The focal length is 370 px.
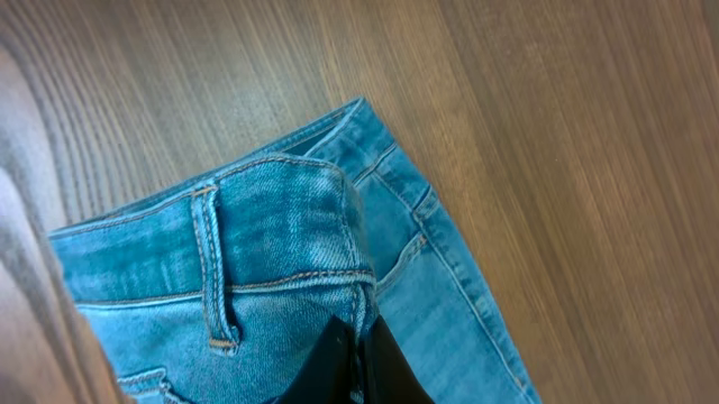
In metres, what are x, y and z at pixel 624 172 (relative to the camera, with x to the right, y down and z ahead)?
(0.236, -0.027, 0.323)

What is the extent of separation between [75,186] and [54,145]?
27 mm

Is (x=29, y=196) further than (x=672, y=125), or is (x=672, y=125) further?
(x=672, y=125)

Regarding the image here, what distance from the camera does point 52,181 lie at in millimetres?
214

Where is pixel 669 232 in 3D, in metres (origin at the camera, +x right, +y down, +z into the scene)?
(0.287, 0.028, 0.335)

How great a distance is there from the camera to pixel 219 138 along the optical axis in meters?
0.239

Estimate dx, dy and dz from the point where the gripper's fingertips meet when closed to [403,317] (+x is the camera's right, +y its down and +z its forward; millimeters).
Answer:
(33, 50, 172)

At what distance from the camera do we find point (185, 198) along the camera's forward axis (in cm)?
22.9

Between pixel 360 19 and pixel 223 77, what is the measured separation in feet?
0.350

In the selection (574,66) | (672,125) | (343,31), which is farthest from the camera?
(672,125)

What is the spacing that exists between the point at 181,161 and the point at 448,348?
232 mm

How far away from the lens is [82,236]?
0.218 meters

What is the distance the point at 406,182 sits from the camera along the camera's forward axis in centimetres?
27.0

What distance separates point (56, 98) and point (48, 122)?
1.6 cm

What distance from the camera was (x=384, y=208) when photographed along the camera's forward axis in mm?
266

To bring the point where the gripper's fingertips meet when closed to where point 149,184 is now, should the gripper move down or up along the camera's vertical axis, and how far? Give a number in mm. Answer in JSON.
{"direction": "up", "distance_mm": 45}

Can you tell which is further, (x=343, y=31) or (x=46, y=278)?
(x=343, y=31)

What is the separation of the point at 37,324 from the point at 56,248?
0.148 ft

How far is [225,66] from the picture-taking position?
0.240m

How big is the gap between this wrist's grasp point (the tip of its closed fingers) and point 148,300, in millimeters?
178

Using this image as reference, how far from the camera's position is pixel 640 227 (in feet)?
1.071

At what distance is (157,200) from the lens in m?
0.228

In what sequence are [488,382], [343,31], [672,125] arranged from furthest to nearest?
[672,125] > [488,382] > [343,31]

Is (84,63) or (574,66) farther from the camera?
(574,66)

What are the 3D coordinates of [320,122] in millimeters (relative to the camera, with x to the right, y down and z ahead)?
(-27, -56, 255)

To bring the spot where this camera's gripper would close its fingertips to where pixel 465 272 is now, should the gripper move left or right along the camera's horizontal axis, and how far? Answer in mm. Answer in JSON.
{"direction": "right", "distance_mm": 83}

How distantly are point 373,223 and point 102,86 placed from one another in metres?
0.193
